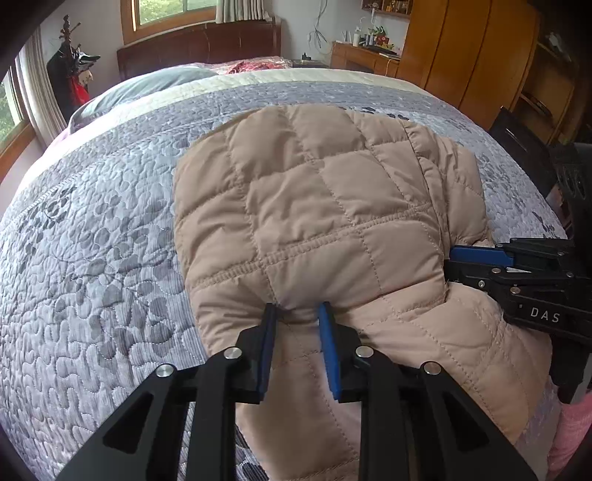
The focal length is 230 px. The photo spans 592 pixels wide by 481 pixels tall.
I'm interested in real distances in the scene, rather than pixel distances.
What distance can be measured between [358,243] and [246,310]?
0.232 feet

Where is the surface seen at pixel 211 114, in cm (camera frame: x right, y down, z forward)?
(-13.5, -22.3, 30.0)

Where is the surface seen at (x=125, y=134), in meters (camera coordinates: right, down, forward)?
(-0.303, -0.211, 0.280)

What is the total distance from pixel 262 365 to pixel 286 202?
0.089 m

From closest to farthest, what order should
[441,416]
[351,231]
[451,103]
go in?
[441,416] → [351,231] → [451,103]

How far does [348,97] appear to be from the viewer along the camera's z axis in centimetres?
37.3

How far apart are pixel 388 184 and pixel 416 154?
47 millimetres

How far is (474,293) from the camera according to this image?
112 mm

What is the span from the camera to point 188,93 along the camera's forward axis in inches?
15.02

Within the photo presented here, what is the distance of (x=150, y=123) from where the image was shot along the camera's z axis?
0.965 ft

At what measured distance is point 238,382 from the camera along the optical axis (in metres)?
0.067

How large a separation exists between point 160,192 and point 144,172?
5.7cm

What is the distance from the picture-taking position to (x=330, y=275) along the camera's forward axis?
0.394ft

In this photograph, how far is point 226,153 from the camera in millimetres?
140

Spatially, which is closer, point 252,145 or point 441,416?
point 441,416

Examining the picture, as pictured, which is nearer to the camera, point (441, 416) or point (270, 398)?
point (441, 416)

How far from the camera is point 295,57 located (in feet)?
6.667

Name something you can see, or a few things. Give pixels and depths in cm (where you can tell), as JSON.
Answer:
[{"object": "wooden wardrobe", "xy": [474, 48]}, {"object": "coat stand", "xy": [74, 74]}, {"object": "dark headboard", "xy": [200, 44]}, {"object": "grey patterned bedspread", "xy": [93, 259]}, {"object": "tan quilted jacket", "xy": [326, 222], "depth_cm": 12.5}]
